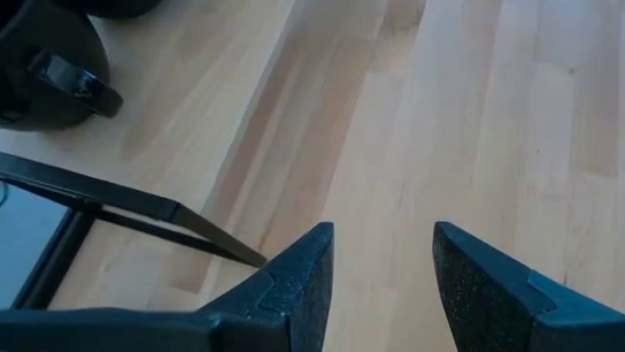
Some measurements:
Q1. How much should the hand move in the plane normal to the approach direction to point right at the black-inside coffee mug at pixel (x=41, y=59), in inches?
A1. Left 7.3 in, up 1.7 in.

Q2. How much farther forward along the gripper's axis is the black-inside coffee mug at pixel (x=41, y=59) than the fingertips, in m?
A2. 0.122 m.

